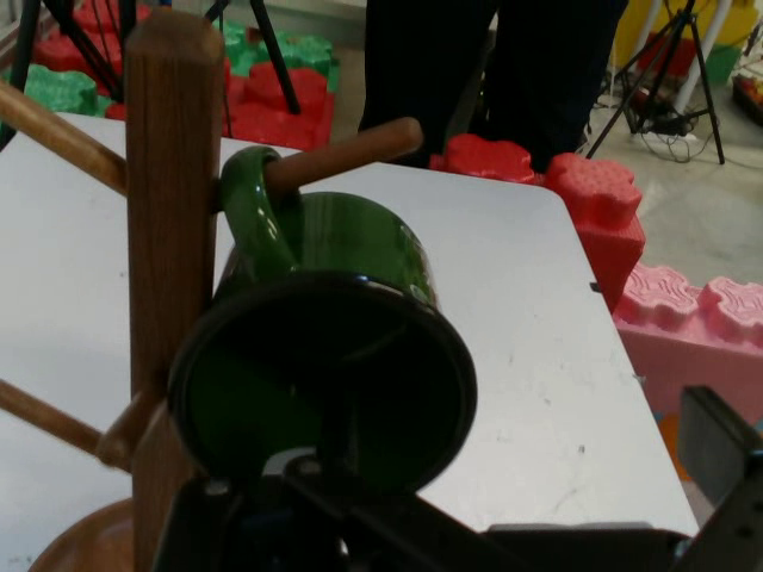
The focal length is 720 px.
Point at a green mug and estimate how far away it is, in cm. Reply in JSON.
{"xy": [324, 348], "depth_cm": 27.9}
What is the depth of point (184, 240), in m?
0.214
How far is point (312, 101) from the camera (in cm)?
109.7
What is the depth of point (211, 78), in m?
0.184
